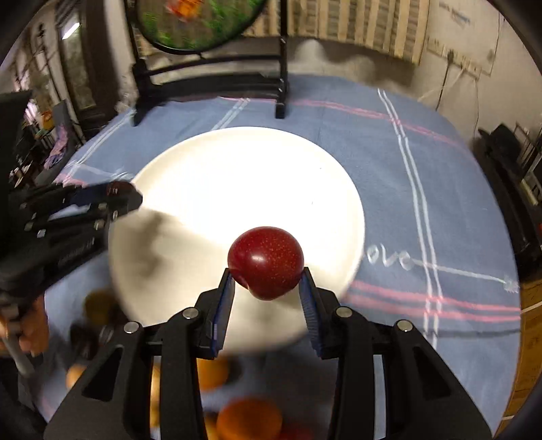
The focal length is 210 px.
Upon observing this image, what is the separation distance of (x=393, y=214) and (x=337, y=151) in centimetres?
11.7

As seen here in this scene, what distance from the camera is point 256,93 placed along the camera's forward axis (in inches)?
15.98

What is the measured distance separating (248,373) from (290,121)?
1.161ft

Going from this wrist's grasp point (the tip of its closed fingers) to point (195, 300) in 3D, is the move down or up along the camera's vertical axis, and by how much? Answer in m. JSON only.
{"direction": "down", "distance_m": 0.033}

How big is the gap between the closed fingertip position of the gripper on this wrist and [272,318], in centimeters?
4.2

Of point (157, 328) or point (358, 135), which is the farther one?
point (358, 135)

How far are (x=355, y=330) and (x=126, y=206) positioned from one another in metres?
0.17

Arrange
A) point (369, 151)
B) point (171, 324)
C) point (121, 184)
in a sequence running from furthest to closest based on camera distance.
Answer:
point (369, 151), point (121, 184), point (171, 324)

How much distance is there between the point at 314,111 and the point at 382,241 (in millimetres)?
267

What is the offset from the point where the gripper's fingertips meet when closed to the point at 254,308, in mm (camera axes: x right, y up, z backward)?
(-12, -35, -28)

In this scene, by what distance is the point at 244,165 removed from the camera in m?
0.25

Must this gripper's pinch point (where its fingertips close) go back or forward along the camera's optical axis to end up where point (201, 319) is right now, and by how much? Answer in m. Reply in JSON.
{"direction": "back", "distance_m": 0.057}

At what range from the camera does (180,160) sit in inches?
9.65

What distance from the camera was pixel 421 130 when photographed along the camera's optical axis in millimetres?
296

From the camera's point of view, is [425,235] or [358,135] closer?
[425,235]

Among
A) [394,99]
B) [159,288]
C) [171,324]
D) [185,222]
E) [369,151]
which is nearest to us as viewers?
[171,324]

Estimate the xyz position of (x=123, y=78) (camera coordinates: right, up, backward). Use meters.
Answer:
(-1.054, 1.030, -0.958)

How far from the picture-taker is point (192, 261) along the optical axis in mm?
185

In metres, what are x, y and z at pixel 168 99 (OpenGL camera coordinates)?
(-0.257, 0.313, -0.426)

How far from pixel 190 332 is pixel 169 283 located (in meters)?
0.13

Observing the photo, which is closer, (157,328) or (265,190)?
(157,328)

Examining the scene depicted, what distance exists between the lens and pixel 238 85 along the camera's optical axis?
0.36 meters

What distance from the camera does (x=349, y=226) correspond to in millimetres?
175

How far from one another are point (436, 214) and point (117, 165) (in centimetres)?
49.0

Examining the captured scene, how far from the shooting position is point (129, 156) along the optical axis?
28.8 centimetres

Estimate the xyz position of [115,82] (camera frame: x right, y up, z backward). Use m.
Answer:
(-1.105, 0.999, -0.930)

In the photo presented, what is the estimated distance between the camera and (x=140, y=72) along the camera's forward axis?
32.5 cm
